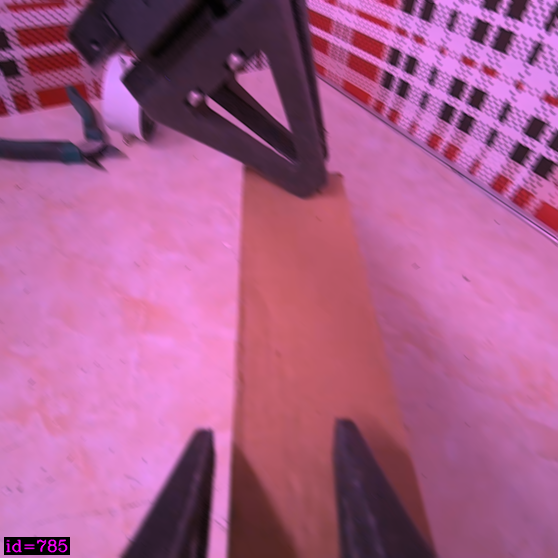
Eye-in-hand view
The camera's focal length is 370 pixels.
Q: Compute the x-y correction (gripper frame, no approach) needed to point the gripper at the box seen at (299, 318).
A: 1.2 centimeters to the right, 0.8 centimeters up
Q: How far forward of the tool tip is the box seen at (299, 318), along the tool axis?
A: 4.1 centimeters
